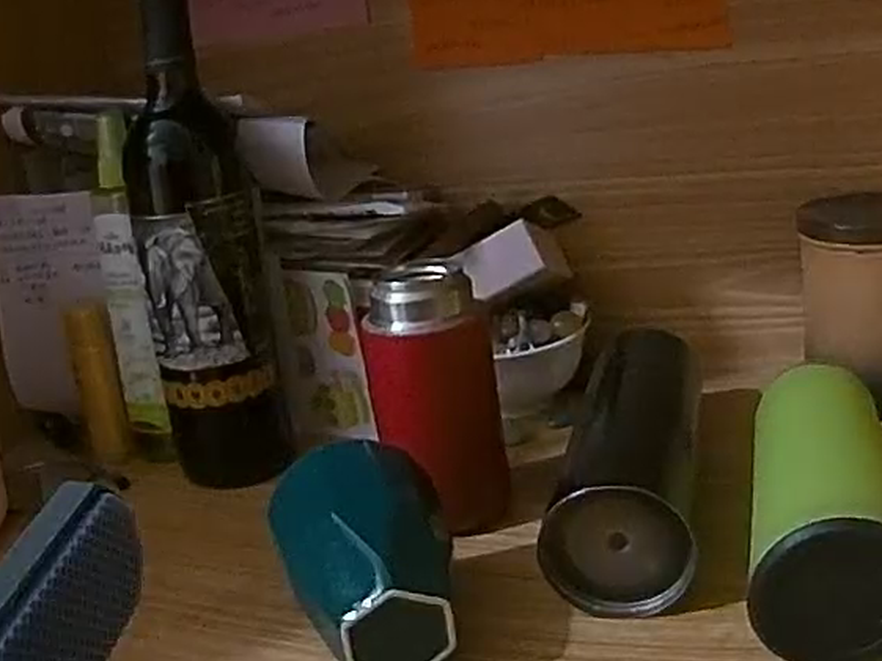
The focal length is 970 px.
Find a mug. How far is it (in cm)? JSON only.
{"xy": [878, 262], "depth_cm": 49.8}
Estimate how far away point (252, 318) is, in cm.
52.0
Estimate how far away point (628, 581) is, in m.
0.38
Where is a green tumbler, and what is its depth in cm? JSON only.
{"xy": [835, 553], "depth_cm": 31.0}
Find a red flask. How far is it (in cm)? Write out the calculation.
Position in the image: (423, 332)
Endpoints: (372, 408), (495, 392)
Apparent span = √((495 − 372)² + (408 − 392)²) = 124 px
Actual span ≈ 5.9 cm
Depth = focal length × actual span / apparent span = 970 × 5.9 / 124 = 46.2 cm
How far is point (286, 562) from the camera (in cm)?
36.8
